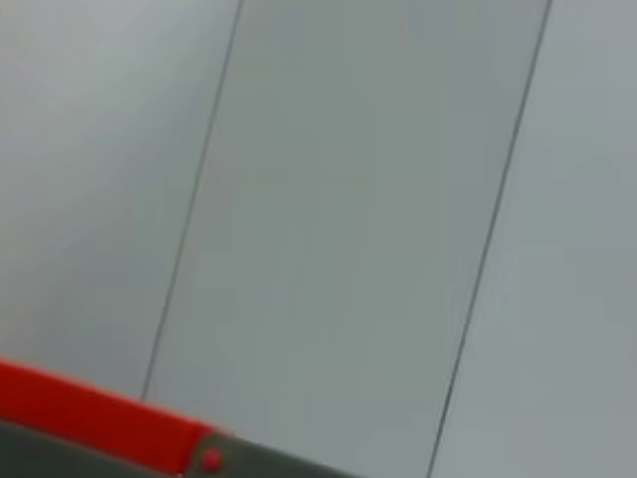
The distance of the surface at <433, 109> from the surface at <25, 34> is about 37.4 cm.
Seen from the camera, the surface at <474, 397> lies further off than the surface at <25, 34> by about 42.8 cm.
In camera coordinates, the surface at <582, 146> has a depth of 98.4 cm.
